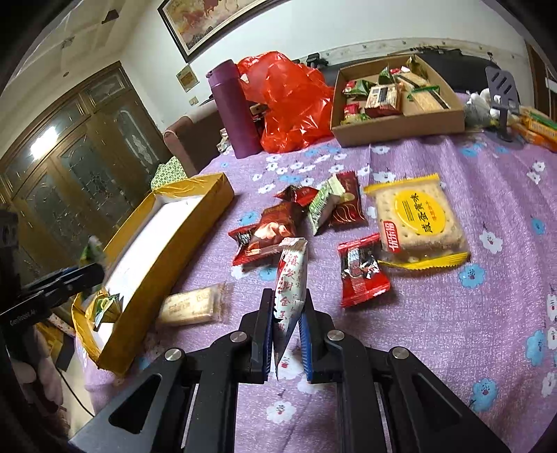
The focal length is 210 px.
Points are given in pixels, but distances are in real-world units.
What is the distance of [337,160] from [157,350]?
31.9 centimetres

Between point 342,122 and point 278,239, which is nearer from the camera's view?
point 278,239

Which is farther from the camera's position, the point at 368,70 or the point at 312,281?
the point at 368,70

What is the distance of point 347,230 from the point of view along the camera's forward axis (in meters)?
0.190

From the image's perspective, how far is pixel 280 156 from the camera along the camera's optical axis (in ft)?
1.159

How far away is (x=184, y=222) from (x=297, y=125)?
0.875 ft

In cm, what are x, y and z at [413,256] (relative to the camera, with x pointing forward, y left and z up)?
(13.2, -9.2, -1.2)

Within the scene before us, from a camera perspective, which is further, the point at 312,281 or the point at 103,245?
the point at 103,245

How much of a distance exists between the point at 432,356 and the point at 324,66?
1.736 metres

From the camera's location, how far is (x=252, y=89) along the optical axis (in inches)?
14.02

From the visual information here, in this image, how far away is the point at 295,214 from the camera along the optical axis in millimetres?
204

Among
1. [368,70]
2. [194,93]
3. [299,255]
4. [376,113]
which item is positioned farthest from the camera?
[194,93]

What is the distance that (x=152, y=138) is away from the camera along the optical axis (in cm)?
256.3

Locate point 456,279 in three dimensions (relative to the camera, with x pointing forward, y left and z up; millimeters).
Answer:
(115, -123, -28)

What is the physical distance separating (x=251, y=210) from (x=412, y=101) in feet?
1.046

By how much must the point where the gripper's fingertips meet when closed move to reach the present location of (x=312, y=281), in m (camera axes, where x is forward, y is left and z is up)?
(0.038, -0.022, 0.004)

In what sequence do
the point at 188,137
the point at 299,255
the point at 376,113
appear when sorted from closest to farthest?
the point at 299,255 < the point at 376,113 < the point at 188,137

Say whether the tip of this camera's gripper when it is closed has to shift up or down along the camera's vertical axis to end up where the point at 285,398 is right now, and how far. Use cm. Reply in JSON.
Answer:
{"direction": "down", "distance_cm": 6.4}

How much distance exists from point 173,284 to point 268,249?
131mm

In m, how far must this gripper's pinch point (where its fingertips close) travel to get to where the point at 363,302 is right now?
0.055

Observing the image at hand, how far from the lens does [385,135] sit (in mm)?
246

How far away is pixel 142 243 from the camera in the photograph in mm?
337

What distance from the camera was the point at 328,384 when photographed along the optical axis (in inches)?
4.26

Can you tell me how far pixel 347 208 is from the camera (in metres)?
0.193

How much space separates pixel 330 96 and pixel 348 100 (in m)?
0.055

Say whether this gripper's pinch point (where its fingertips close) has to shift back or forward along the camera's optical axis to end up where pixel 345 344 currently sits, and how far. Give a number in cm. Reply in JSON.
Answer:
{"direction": "back", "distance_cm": 5.6}

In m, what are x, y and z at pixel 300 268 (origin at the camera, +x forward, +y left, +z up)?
(0.102, -0.008, -0.013)
